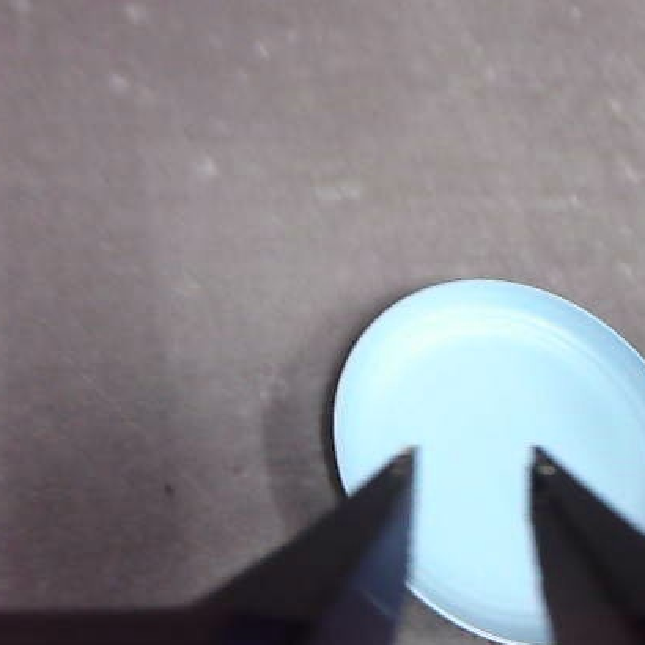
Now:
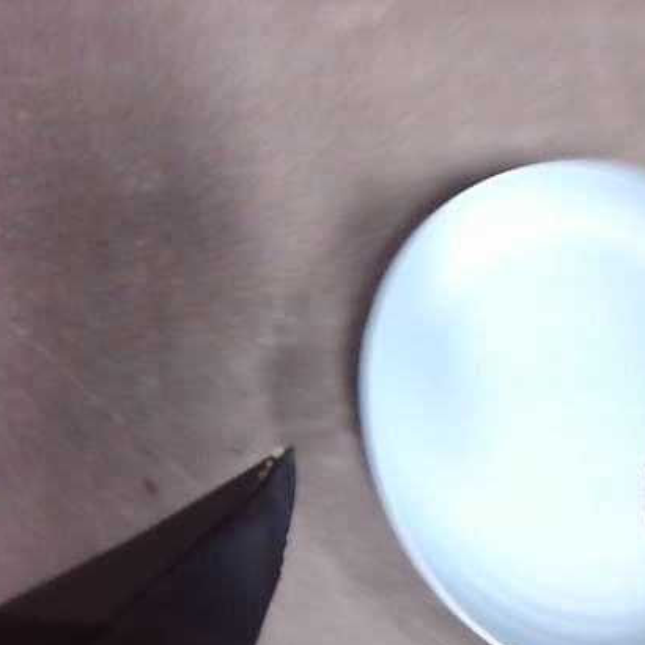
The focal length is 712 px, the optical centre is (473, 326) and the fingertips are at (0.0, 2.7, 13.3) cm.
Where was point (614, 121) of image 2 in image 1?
[531, 264]
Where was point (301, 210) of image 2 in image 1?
[295, 312]
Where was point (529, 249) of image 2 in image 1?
[464, 339]
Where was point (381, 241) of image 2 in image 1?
[352, 331]
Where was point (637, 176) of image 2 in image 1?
[548, 294]
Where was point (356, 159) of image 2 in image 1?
[337, 282]
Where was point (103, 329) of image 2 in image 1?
[146, 381]
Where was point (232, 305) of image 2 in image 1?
[240, 371]
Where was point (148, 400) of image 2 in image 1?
[174, 430]
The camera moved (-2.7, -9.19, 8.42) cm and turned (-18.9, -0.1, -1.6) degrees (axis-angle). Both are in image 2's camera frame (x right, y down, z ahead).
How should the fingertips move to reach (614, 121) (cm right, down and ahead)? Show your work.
Same point in image 1: (531, 264)
Lens distortion: small
With the camera's turn undone = (531, 264) rotated by (18.9, 0.1, 1.6) degrees = (543, 13)
Shift in y = 13 - 121 = -108 px
Pixels from centre = 13 - 326 = -313 px
Depth = (focal length · move down - pixels from centre · move ahead) / shift = (712 · (-9.19) - (-313) · 8.42) / (-108) = (-6543.28 - (-2635.46)) / (-108) = -3907.82 / (-108) = 36.2 cm
Right of the camera = (x - centre x) · depth / focal length = (614 - 473) · 36.2 / 712 = 7.2 cm
Down from the camera = (y - centre y) · depth / focal length = (121 - 326) · 36.2 / 712 = -10.4 cm
Offset = (right, down, depth) - fingertips = (7.2, -10.4, 36.2) - (0.0, 2.7, 13.3) = (7.2, -13.1, 22.9) cm
Between the fingers? no
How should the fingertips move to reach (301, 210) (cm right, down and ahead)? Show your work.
Same point in image 1: (295, 312)
Lens distortion: small
With the camera's turn undone = (295, 312) rotated by (18.9, 0.1, 1.6) degrees = (289, 61)
Shift in y = 61 - 210 = -149 px
Pixels from centre = 61 - 326 = -265 px
Depth = (focal length · move down - pixels from centre · move ahead) / shift = (712 · (-9.19) - (-265) · 8.42) / (-149) = (-6543.28 - (-2231.3)) / (-149) = -4311.98 / (-149) = 28.9 cm
Right of the camera = (x - centre x) · depth / focal length = (301 - 473) · 28.9 / 712 = -7.0 cm
Down from the camera = (y - centre y) · depth / focal length = (210 - 326) · 28.9 / 712 = -4.7 cm
Offset = (right, down, depth) - fingertips = (-7.0, -4.7, 28.9) - (0.0, 2.7, 13.3) = (-7.0, -7.4, 15.6) cm
Between the fingers? no
